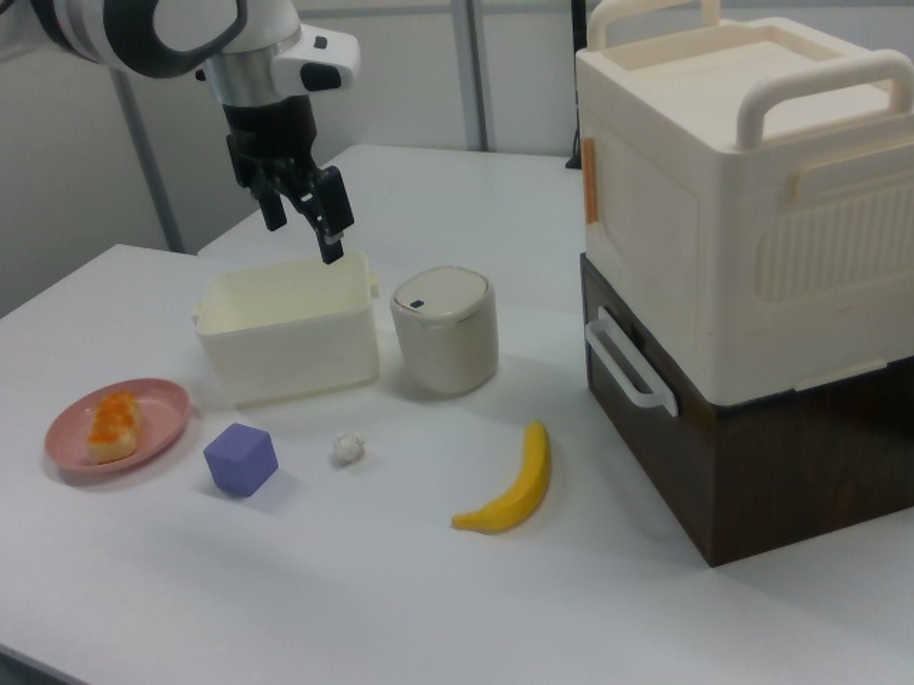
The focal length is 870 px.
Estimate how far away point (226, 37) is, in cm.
65.3
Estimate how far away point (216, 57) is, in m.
0.698
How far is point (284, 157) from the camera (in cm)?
76.5
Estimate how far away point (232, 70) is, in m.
0.702
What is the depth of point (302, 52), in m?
0.710
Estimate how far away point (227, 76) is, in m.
0.707
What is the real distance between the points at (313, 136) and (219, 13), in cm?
16.3
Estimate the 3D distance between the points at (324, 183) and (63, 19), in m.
0.237
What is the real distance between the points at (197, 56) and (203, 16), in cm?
2.9
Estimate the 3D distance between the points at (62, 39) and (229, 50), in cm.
12.2
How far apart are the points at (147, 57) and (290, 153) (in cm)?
17.0
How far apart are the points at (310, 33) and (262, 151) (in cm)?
10.9
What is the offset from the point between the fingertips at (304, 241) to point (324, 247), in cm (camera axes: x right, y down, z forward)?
2.7, 1.1, -4.6
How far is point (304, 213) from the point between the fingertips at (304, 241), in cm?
7.2
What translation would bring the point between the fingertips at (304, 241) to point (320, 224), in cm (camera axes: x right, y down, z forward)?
2.6, -0.8, -6.8
